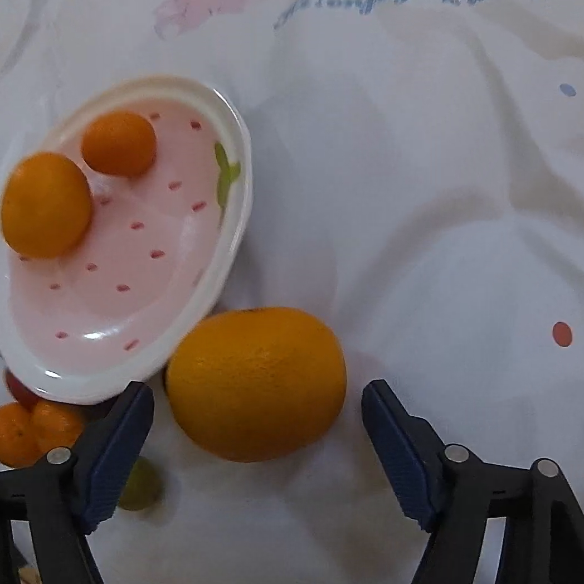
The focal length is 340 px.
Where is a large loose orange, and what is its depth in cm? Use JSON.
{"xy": [257, 365], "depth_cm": 9.9}
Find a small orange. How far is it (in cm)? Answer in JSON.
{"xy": [118, 144], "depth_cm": 16.0}
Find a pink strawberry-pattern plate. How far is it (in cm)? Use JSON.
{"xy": [238, 237], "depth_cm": 13.3}
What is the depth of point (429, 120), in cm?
12.8
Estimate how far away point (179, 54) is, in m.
0.194
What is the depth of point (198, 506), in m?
0.131
